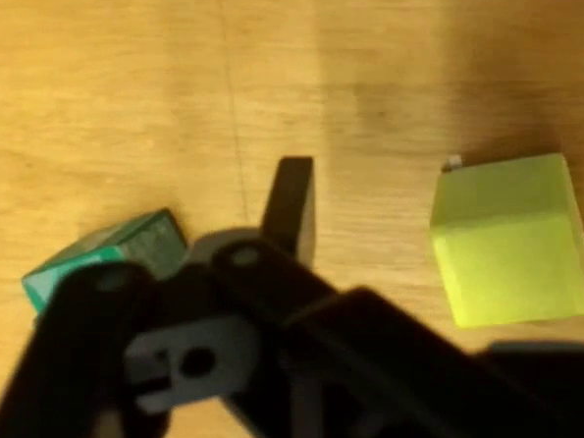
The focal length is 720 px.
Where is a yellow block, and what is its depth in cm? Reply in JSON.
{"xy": [513, 257], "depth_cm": 16.6}
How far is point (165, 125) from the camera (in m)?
0.22
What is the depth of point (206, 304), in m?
0.11
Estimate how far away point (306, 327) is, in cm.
9.0
